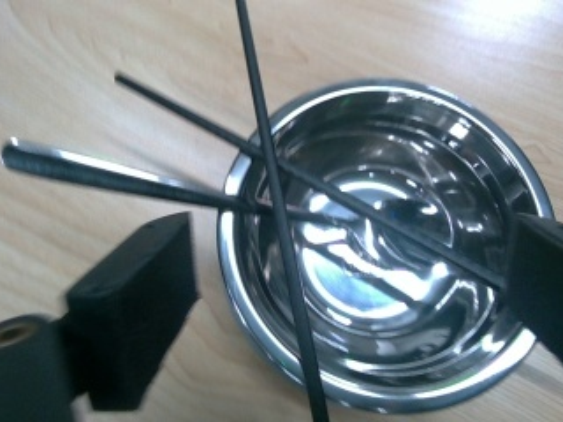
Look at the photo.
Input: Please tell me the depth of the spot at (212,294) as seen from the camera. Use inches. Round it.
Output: approx. 8 inches
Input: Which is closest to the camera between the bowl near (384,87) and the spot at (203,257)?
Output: the bowl near (384,87)
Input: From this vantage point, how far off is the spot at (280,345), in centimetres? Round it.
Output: approx. 14 centimetres
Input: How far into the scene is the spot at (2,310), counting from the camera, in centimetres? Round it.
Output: approx. 19 centimetres
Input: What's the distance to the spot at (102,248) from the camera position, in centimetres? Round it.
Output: approx. 20 centimetres
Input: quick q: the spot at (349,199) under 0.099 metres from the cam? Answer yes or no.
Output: no
